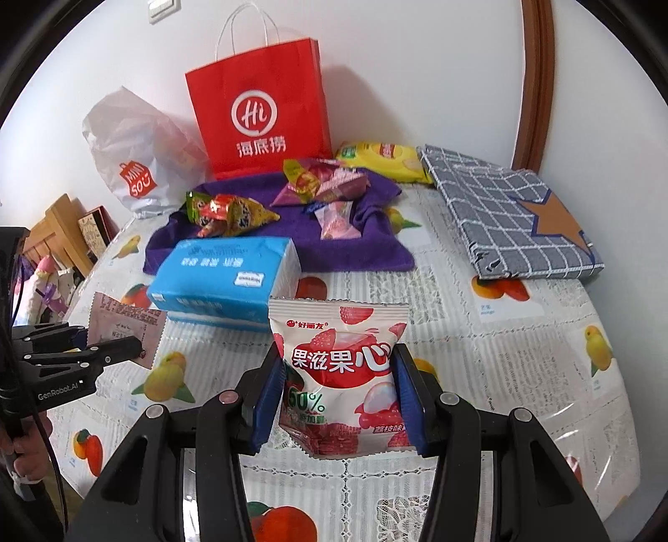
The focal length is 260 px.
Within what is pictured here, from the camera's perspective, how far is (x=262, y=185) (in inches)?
17.05

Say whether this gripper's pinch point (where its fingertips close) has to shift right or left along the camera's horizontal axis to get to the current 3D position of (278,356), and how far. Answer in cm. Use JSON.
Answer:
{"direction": "left", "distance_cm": 2.7}

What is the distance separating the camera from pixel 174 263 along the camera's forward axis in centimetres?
23.9

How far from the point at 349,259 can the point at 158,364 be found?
24.9cm

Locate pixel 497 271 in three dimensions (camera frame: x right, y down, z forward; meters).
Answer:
(0.179, -0.014, 0.251)

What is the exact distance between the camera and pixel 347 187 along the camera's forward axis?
0.323m

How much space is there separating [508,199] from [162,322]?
1.697 ft

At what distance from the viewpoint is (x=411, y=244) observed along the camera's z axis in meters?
0.316

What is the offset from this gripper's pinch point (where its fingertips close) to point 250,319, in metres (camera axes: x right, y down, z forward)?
(-0.082, -0.004, 0.096)

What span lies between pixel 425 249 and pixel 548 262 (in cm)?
17.4

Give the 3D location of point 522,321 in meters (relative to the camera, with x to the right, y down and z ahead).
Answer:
(0.200, 0.041, 0.226)

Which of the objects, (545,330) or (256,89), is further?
(256,89)

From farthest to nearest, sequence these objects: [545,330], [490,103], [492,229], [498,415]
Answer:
1. [490,103]
2. [492,229]
3. [545,330]
4. [498,415]

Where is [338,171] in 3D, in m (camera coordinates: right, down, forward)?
(-0.001, -0.154, 0.332)

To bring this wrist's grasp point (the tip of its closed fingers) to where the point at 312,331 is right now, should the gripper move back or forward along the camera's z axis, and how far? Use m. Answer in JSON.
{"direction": "back", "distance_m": 0.018}

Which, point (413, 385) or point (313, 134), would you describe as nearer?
point (413, 385)

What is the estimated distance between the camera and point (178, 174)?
40.0cm

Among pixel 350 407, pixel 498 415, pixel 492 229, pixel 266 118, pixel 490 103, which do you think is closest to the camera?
pixel 498 415

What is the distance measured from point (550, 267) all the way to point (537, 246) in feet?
0.125

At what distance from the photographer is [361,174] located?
314mm

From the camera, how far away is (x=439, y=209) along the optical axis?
0.374 metres

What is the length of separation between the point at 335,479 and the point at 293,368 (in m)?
0.120

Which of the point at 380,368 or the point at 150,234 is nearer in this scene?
the point at 380,368

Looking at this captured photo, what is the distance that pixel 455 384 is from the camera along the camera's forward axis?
0.643ft

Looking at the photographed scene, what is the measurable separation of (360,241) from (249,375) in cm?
21.1

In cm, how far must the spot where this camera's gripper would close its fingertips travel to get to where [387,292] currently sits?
15.2

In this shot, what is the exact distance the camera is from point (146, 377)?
0.687ft
